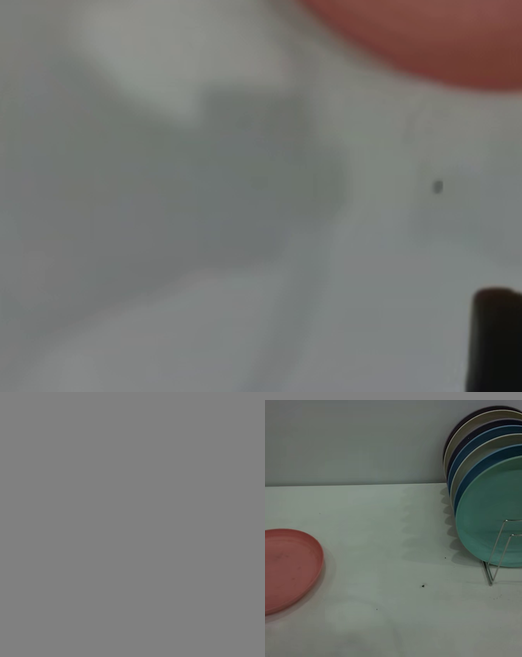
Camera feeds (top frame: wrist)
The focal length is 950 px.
how far is the spot at pixel (x=431, y=183) from the spot at pixel (x=391, y=166) in real life Answer: 0.5 inches.
Compute the depth of the spot at pixel (x=452, y=159) in camera coordinates. Answer: 10.8 inches.
If I'm looking through this camera, how far away is the spot at pixel (x=126, y=217)? Answer: 10.3 inches.
What distance separates the spot at pixel (x=391, y=166) from the camera? Answer: 10.7 inches.
What depth does the camera see the spot at pixel (x=84, y=214) at? Answer: 10.3 inches.
The spot at pixel (x=237, y=316) is how far from the camera? Answer: 10.9 inches.
distance camera the spot at pixel (x=431, y=183) Answer: 10.9 inches.
